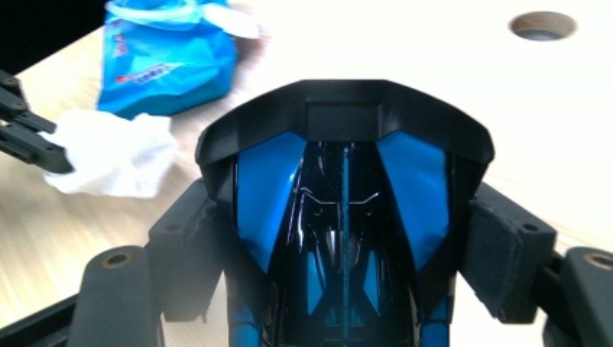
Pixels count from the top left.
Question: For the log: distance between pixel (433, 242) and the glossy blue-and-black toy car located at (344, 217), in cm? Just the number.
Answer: 2

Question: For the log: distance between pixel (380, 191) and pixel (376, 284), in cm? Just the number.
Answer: 2

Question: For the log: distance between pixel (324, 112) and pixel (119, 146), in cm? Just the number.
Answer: 20

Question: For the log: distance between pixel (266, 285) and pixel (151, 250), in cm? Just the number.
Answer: 3

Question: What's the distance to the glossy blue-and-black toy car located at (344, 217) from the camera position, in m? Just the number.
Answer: 0.07

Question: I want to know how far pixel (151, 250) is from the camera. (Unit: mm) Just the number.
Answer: 64

